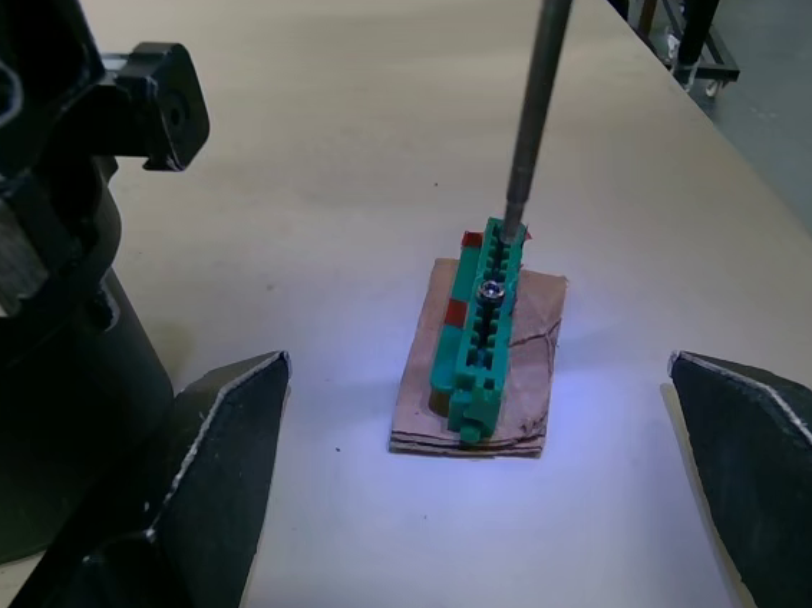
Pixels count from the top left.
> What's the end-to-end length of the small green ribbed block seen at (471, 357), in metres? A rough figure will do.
About 0.04 metres
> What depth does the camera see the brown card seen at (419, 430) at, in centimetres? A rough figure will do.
About 10 centimetres
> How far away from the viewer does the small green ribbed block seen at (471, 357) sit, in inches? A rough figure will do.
About 4 inches
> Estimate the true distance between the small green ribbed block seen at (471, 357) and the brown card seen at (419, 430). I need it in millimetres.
About 16 millimetres
